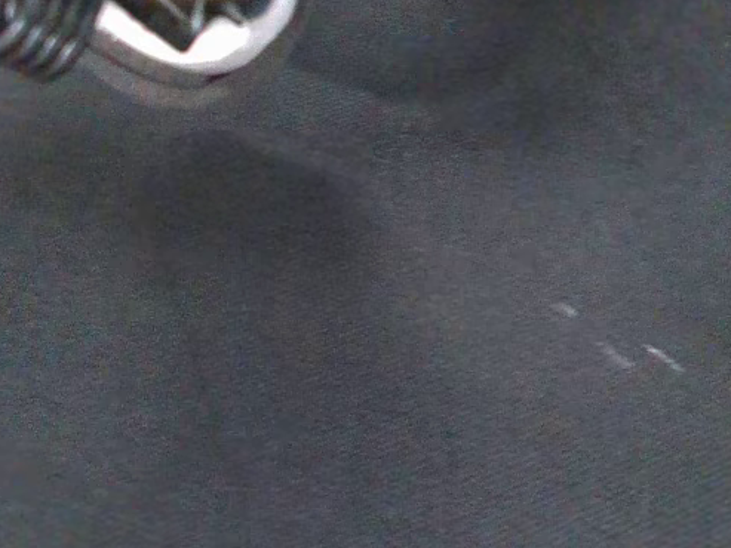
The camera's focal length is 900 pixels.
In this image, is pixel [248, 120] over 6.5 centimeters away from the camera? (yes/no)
Yes.

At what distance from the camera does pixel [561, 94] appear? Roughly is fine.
Approximately 16 centimeters.

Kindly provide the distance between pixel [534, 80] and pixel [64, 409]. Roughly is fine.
Approximately 9 centimeters.

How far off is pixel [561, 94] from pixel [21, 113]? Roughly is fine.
Approximately 9 centimeters.

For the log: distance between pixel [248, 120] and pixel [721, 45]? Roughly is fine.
Approximately 9 centimeters.

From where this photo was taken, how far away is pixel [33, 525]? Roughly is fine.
Approximately 12 centimeters.

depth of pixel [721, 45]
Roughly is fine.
Approximately 16 centimeters.

